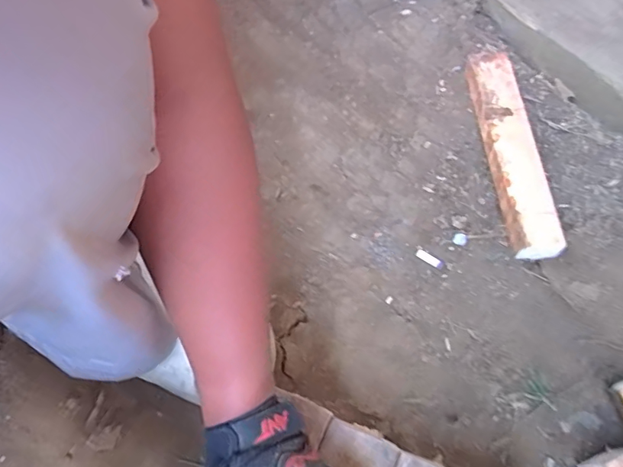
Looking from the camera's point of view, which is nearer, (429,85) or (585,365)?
(585,365)

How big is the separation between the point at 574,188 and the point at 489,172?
0.317 feet

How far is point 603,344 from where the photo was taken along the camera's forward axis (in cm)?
48.6

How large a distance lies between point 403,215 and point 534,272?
0.152m

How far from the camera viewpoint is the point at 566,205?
56.5cm

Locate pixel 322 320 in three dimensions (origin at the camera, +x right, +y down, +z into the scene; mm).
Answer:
(12, 92, 521)

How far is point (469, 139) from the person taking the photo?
2.027ft

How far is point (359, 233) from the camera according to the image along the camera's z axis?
564mm

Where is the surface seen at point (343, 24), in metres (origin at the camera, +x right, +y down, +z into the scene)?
(0.042, -0.280, 0.656)

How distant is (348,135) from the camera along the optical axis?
0.608m

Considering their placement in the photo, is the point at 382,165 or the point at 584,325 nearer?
the point at 584,325

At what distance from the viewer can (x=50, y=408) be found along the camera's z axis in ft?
1.622

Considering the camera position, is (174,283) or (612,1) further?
(612,1)

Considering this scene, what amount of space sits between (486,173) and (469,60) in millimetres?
156

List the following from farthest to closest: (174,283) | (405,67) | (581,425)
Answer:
(405,67) → (581,425) → (174,283)

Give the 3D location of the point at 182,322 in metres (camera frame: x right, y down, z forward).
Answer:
(-0.085, 0.058, 0.323)

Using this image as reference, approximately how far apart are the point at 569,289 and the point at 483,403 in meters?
0.150

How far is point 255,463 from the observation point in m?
0.314

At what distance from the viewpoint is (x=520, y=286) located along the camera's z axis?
52.5 centimetres

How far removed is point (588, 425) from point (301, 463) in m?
0.297

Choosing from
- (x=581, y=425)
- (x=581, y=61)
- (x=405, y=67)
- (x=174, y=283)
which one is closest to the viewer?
(x=174, y=283)

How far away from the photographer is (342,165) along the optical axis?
0.595 m

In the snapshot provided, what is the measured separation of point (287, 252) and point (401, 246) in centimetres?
13.0
